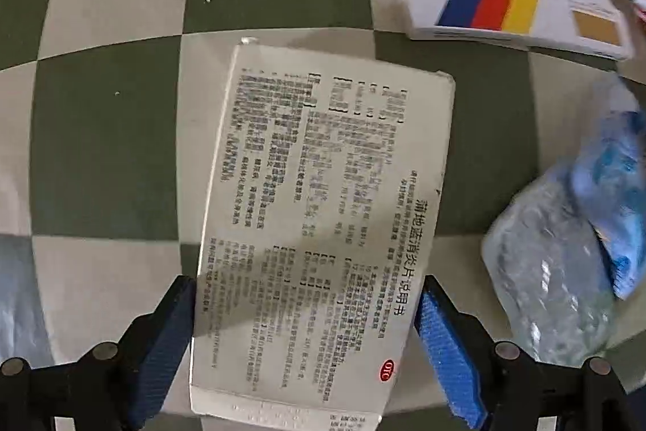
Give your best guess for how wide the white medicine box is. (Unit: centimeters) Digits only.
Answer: 7.4
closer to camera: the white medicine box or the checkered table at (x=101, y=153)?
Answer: white medicine box
